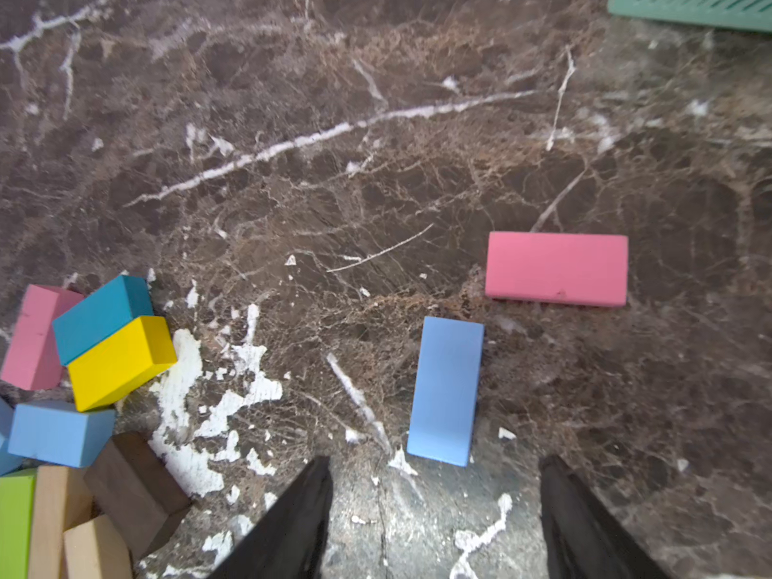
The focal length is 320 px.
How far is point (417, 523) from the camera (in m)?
0.16
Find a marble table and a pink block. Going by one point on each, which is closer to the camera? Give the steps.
Marble table: at (274, 190), depth ~ 20.2 cm
Pink block: at (557, 268), depth ~ 14.7 cm
Comparison: 14.7 < 20.2
Closer: pink block
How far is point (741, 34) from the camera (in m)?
0.16
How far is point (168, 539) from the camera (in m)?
0.19
